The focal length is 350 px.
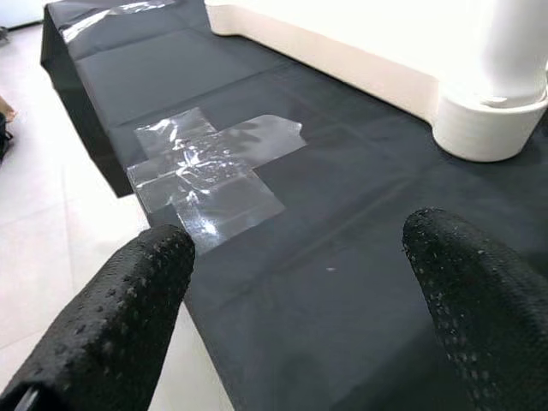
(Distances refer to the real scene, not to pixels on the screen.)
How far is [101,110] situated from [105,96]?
0.03 metres

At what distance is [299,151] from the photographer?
248 millimetres

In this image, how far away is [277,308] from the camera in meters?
0.17

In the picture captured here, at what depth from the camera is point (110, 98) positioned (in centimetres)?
33.8

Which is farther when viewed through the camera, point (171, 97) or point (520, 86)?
point (171, 97)

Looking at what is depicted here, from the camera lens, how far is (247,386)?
0.491ft

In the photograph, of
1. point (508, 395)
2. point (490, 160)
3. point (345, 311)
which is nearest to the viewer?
point (508, 395)

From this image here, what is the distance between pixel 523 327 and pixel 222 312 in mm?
137

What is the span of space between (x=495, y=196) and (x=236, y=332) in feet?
0.53

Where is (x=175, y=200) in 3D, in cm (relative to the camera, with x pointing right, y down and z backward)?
(-6.7, -0.3, -23.0)

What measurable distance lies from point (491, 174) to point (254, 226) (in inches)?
5.74

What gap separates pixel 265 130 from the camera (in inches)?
10.57

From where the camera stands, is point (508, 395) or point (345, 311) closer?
point (508, 395)

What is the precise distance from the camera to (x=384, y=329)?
0.16 metres

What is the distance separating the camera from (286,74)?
32.3 centimetres

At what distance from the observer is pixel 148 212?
22.5cm

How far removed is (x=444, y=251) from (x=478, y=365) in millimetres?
25

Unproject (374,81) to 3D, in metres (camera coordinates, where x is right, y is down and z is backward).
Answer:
(0.077, -0.096, -0.273)

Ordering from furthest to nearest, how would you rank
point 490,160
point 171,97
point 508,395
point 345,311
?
point 171,97
point 490,160
point 345,311
point 508,395

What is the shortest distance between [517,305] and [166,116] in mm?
290

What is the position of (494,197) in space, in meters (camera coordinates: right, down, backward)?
(0.124, -0.004, -0.197)

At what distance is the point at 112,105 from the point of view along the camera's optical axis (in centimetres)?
32.8

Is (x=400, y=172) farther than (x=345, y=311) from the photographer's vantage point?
Yes
